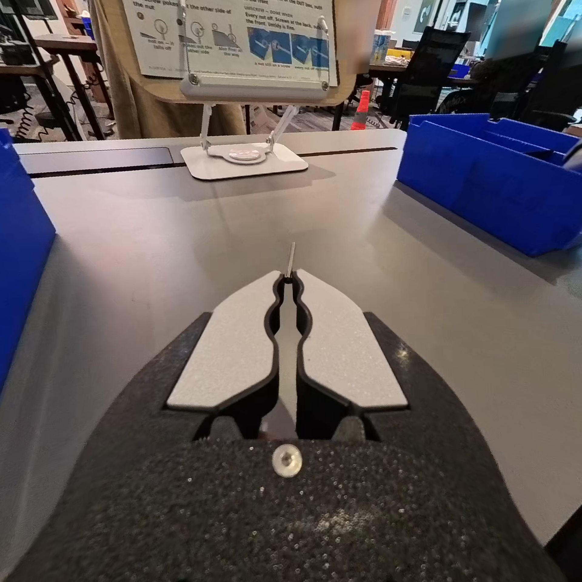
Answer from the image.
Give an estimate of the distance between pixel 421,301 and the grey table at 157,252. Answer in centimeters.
29.3 centimeters
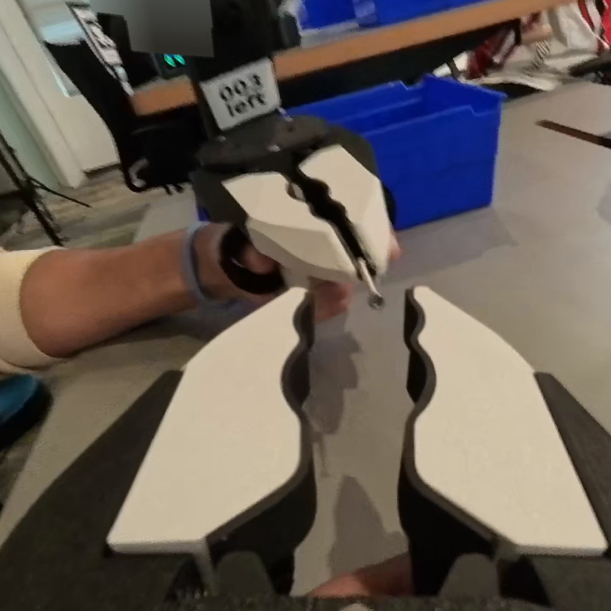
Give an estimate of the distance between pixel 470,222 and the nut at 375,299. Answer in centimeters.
30.1 centimeters
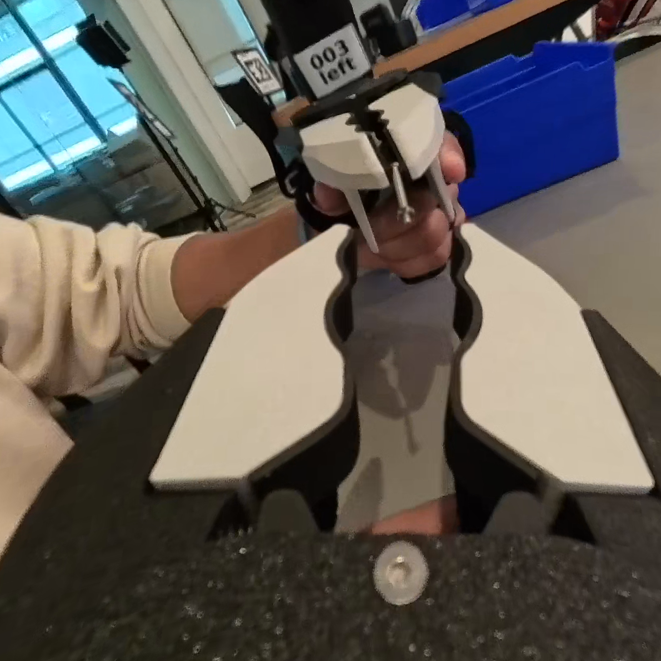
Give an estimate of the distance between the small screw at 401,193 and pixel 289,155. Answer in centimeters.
8.6 centimeters
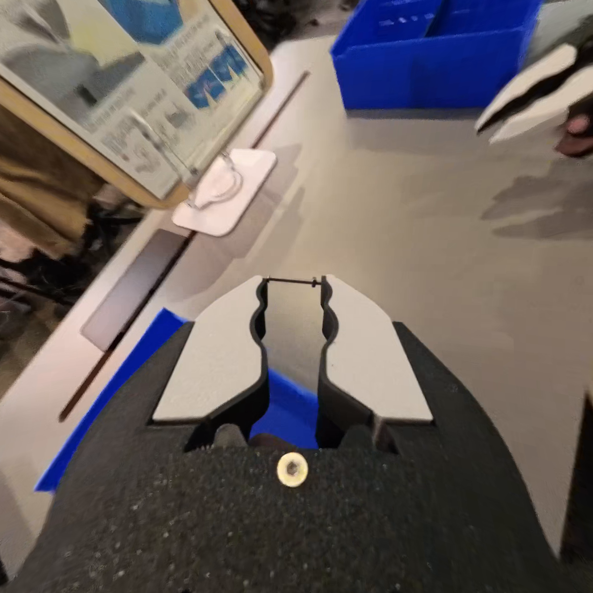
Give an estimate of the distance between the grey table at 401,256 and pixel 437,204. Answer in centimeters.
10.3 centimeters
